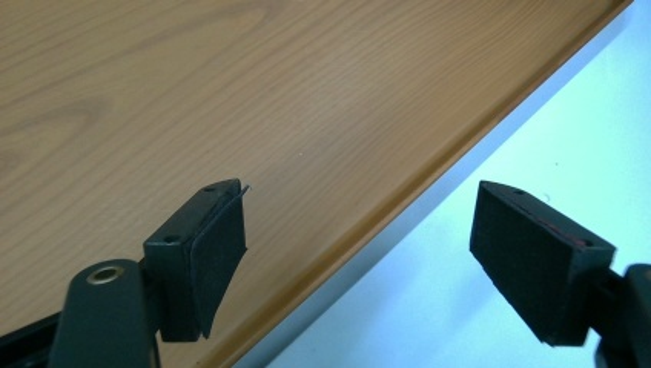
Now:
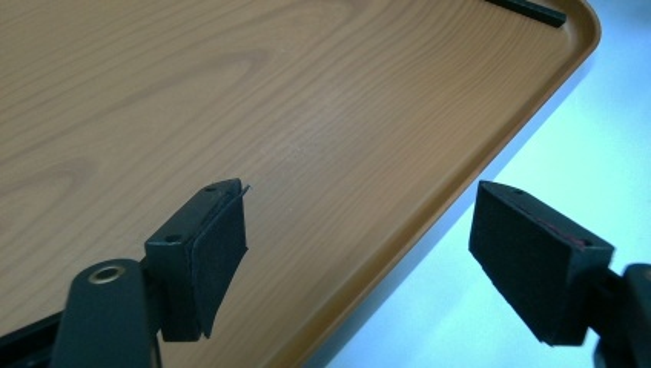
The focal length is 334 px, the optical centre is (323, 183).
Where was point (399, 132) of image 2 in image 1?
[416, 83]
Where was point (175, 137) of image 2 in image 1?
[188, 80]
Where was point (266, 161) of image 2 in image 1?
[278, 106]
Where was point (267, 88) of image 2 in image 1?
[282, 35]
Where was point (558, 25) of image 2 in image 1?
out of view
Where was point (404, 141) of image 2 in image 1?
[420, 92]
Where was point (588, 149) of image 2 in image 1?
[617, 108]
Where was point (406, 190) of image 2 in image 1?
[419, 140]
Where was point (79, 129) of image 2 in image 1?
[94, 70]
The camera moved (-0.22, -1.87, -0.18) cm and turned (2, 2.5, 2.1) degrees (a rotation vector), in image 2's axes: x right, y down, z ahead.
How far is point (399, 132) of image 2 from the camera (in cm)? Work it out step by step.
Same point in image 1: (416, 83)
Lens distortion: small
Corrected for the turn = (416, 83) rotated by (-2, -2.5, -2.1) degrees = (396, 94)
Shift in y = 94 - 132 = -38 px
Pixels from centre = 94 - 183 = -89 px
Depth = (focal length · move down - pixels from centre · move ahead) / shift = (334 · (-1.87) - (-89) · (-0.18)) / (-38) = (-624.58 - 16.02) / (-38) = -640.6 / (-38) = 16.9 cm
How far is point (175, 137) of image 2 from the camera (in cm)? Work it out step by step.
Same point in image 1: (188, 80)
Lens distortion: small
Corrected for the turn = (188, 80) rotated by (-2, -2.5, -2.1) degrees = (169, 96)
Shift in y = 96 - 137 = -41 px
Pixels from centre = 96 - 183 = -87 px
Depth = (focal length · move down - pixels from centre · move ahead) / shift = (334 · (-1.87) - (-87) · (-0.18)) / (-41) = (-624.58 - 15.66) / (-41) = -640.24 / (-41) = 15.6 cm
